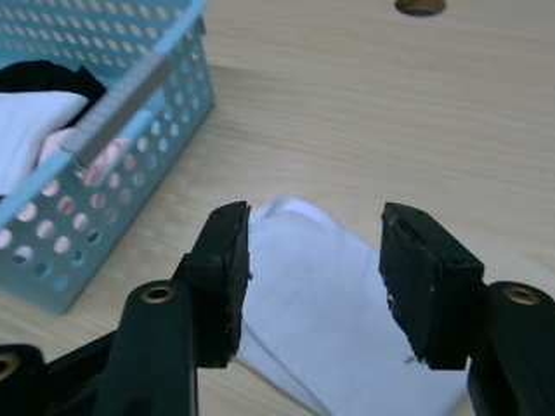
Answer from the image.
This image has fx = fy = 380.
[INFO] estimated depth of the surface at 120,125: 19.1 centimetres
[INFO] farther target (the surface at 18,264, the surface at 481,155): The surface at 481,155
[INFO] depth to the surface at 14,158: 24.8 centimetres
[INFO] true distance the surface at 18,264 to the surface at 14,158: 10.9 centimetres
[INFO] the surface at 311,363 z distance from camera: 18.5 centimetres
